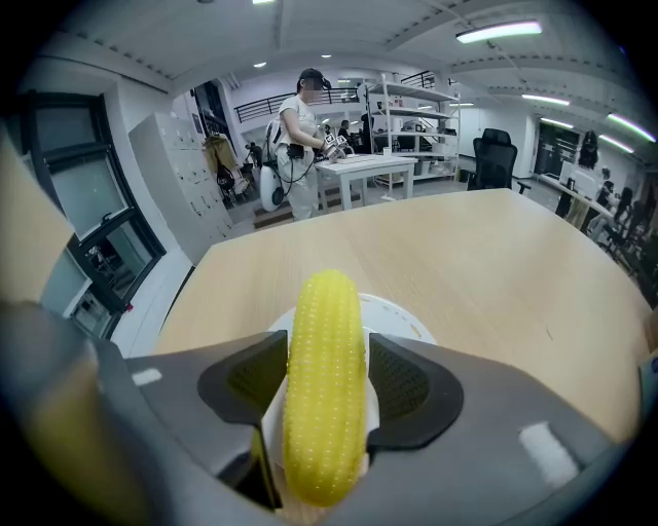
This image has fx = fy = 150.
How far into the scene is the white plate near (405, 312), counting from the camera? About 4.9 inches
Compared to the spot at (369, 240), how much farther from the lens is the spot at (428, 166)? About 91.9 inches
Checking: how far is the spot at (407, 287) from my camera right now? About 6.1 inches
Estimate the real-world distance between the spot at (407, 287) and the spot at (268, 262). About 7.8 inches
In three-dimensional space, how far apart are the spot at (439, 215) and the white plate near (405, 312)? About 9.5 inches
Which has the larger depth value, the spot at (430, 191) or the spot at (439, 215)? The spot at (430, 191)
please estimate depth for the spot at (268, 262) About 9.3 inches
